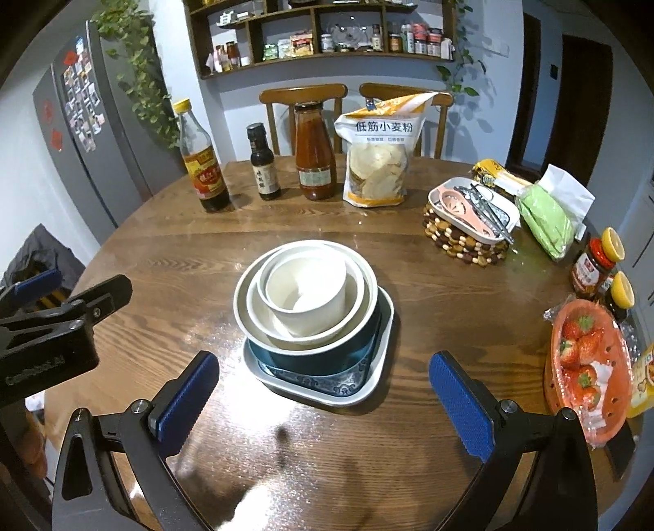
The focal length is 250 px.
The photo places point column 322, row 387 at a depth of 24 cm.
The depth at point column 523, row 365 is 22 cm.
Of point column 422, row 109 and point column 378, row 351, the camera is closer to point column 378, row 351.
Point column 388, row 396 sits 23 cm from the camera.
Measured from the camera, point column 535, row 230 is 33 cm away.
